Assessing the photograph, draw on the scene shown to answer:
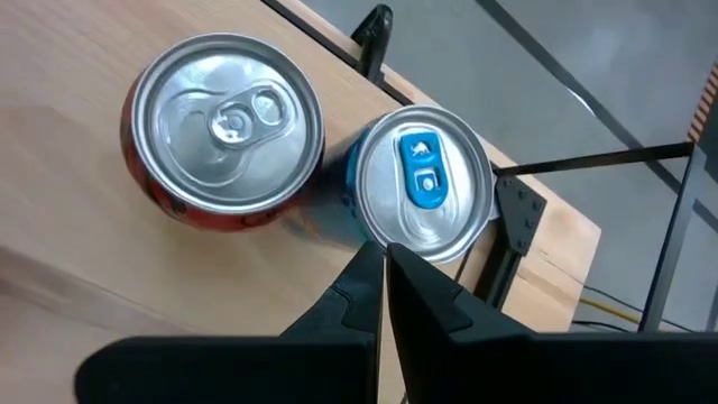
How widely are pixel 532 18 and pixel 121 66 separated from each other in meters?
1.711

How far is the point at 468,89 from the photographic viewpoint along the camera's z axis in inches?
53.53

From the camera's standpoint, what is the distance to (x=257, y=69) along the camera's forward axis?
0.369ft

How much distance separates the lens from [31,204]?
7.35 inches

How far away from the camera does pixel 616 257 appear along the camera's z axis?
1.637 meters

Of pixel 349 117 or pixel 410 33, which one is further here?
pixel 410 33

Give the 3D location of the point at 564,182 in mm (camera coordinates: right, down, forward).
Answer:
(880, -71, 1530)

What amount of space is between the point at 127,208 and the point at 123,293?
0.155 ft

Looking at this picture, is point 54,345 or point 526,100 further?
point 526,100

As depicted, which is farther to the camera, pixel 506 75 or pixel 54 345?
pixel 506 75

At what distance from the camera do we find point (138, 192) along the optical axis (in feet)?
0.672

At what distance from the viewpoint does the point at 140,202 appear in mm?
205

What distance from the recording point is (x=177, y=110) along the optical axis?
0.339ft

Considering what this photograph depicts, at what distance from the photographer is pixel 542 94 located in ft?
4.943

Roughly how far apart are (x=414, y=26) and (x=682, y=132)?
1.630 m

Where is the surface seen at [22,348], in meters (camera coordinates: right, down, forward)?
(-0.201, 0.090, 0.218)

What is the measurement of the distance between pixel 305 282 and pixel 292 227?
0.037 m

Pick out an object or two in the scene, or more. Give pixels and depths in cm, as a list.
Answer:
- red can [224, 124]: 10.7 cm
